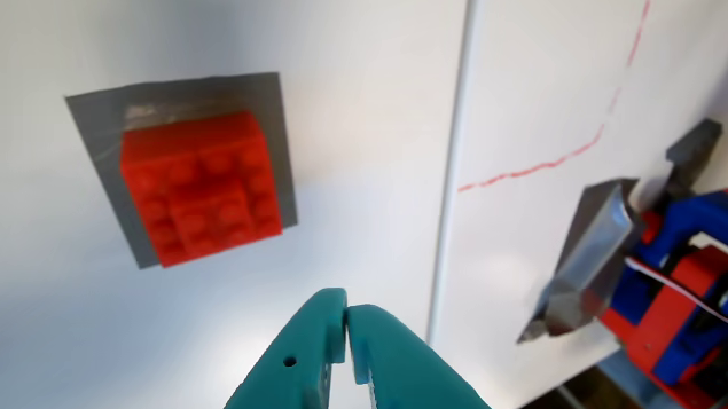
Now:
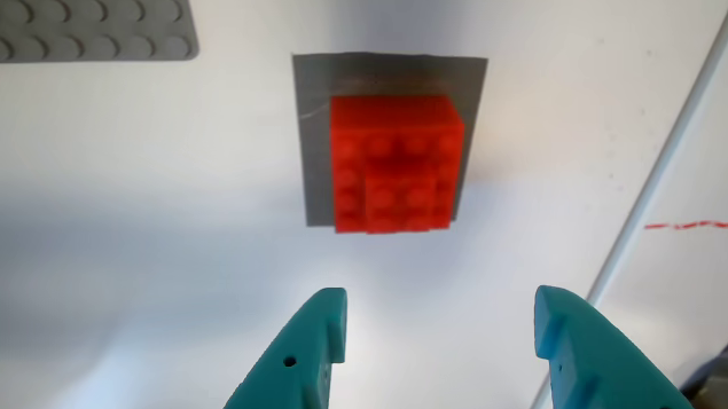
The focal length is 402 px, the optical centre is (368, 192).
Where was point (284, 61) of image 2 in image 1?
[60, 105]
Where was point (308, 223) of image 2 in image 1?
[140, 264]
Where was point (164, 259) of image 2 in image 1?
out of view
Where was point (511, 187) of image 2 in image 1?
[339, 181]
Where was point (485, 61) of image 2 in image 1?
[277, 74]
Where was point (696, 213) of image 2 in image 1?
[495, 169]
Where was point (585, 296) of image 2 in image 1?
[434, 259]
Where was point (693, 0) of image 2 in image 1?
out of view
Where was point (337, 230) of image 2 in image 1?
[163, 264]
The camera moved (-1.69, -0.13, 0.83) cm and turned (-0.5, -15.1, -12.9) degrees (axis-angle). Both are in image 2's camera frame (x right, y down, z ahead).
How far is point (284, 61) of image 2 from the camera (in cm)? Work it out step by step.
In image 1: (60, 105)
Lens distortion: small
Corrected for the turn = (60, 105) rotated by (0.5, 15.1, 12.9) degrees = (224, 67)
Shift in x = 224 − 284 = -60 px
Pixels from centre = 224 − 368 = -144 px
Depth = (focal length × move right − pixels from centre × move ahead) ÷ shift = (402 × (-1.69) − (-144) × 0.83) ÷ (-60) = (-679.38 − (-119.52)) ÷ (-60) = -559.86 ÷ (-60) = 9.3 cm
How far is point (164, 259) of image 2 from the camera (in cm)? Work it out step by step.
In image 1: out of view, so can't triangulate
Depth ≈ 12.7 cm
